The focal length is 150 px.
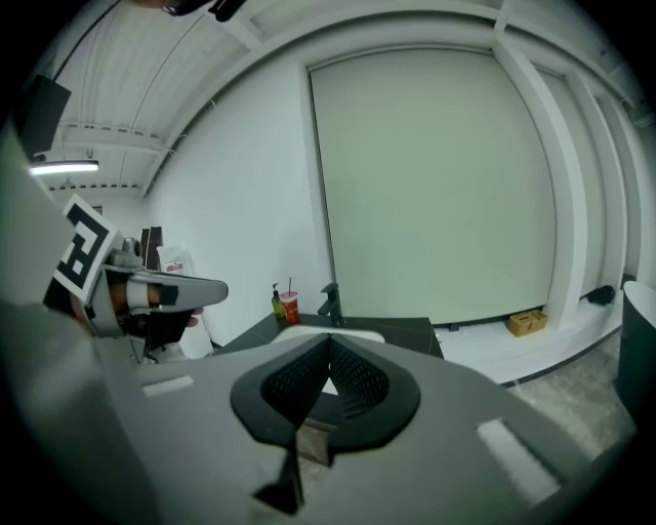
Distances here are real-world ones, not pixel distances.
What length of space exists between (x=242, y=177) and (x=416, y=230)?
3.676ft

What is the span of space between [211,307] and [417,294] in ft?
5.804

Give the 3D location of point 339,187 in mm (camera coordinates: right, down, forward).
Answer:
(44, -423, 847)

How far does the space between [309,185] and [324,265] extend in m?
0.439

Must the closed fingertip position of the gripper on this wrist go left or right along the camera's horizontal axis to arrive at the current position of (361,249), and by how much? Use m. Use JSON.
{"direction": "right", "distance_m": 0.174}

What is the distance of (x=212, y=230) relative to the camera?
3.418 ft

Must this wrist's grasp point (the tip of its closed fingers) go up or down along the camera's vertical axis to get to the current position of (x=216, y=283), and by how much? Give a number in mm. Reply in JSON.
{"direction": "up", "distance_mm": 23}

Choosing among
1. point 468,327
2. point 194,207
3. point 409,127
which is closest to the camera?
point 409,127

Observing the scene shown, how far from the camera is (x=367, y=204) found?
0.814 m

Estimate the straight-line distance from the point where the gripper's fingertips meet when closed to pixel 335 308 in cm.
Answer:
54.5

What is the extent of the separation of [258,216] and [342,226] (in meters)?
0.515

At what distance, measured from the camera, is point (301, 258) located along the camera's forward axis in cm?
81.9

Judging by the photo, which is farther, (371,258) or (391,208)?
(371,258)

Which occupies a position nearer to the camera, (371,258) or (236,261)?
(371,258)

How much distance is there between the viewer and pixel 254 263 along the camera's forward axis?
3.070 ft

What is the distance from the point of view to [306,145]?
723mm

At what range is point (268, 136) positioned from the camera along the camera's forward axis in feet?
2.480

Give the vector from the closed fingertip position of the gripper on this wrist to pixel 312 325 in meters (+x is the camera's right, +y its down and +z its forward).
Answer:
(-0.082, 0.238, 0.532)

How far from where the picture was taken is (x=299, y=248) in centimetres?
81.2

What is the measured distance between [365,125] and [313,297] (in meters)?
1.054

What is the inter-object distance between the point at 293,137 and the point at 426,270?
1.046 m

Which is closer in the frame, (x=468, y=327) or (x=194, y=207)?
(x=468, y=327)

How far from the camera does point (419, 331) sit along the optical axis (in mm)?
489

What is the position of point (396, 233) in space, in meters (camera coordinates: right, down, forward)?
(0.346, -0.142, 0.789)

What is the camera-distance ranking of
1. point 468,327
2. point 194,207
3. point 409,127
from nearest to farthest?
point 409,127
point 468,327
point 194,207

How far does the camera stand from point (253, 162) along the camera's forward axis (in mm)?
815

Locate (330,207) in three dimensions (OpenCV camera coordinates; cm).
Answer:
(-1.1, -30.9, 88.7)
